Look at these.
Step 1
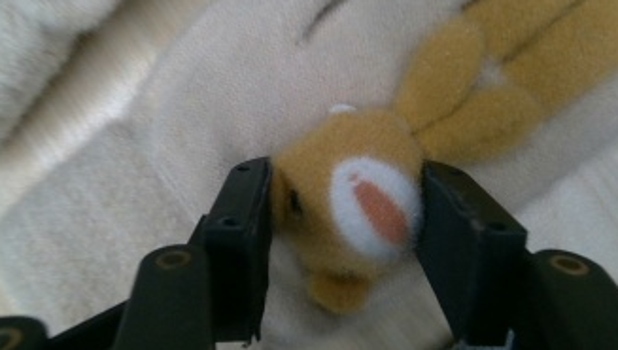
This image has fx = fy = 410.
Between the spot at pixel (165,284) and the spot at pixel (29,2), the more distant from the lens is the spot at pixel (29,2).
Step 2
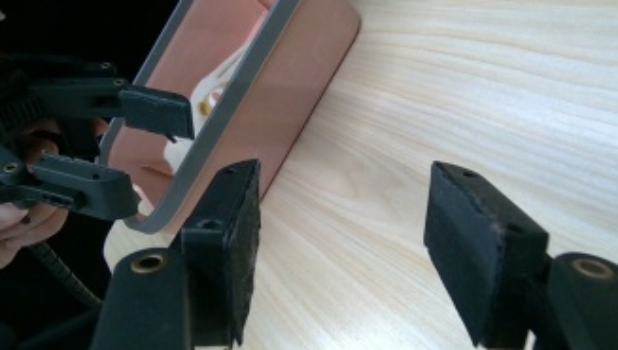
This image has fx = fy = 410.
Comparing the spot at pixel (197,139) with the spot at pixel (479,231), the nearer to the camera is the spot at pixel (479,231).
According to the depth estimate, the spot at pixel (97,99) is 220 millimeters from the camera.
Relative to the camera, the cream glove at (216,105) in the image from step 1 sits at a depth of 96 millimeters.
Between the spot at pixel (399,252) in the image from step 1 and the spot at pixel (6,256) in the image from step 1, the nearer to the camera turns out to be the spot at pixel (399,252) in the image from step 1.
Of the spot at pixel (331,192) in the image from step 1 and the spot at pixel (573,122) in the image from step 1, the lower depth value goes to the spot at pixel (331,192) in the image from step 1.
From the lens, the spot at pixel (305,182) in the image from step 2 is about 339 millimeters away.
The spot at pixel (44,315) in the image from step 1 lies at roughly 121 millimeters from the camera.
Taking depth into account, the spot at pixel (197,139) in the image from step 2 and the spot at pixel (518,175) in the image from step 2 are 210 millimeters apart.
